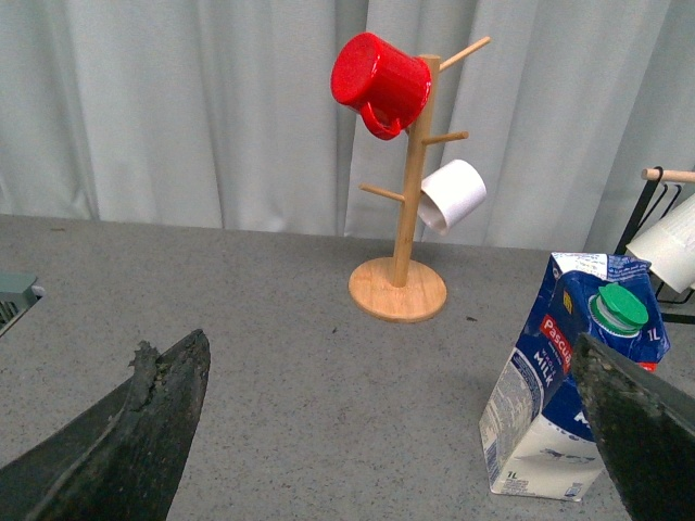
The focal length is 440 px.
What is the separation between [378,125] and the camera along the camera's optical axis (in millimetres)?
394

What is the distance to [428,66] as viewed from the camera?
0.417 meters

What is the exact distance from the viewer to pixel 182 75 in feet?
1.902

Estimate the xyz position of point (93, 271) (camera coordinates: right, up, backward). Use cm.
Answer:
(-34.6, -0.7, -58.8)

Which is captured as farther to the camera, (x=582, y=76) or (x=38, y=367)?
(x=582, y=76)

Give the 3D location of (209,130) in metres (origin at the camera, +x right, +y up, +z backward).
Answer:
(-0.199, 0.197, -0.623)

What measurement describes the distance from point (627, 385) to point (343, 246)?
1.963ft

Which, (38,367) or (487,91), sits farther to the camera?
(487,91)

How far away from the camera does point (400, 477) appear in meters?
0.372

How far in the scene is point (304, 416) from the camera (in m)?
0.417

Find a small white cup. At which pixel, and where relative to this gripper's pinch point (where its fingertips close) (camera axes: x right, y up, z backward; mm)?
(455, 195), offset (116, 103, -399)

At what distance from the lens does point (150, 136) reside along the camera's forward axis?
24.69 inches

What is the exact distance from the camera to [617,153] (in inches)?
25.19

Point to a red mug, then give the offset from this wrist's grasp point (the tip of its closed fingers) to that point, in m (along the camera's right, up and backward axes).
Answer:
[379,74], offset (0.019, 0.188, -0.273)

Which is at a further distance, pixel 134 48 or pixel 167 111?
pixel 167 111

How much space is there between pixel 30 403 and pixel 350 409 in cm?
30.6

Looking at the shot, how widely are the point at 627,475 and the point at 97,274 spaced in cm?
64.0

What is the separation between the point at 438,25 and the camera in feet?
1.776

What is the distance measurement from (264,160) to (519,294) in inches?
16.33

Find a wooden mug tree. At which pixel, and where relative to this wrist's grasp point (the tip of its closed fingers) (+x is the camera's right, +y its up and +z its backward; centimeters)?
(407,195), offset (6.1, 10.3, -39.8)
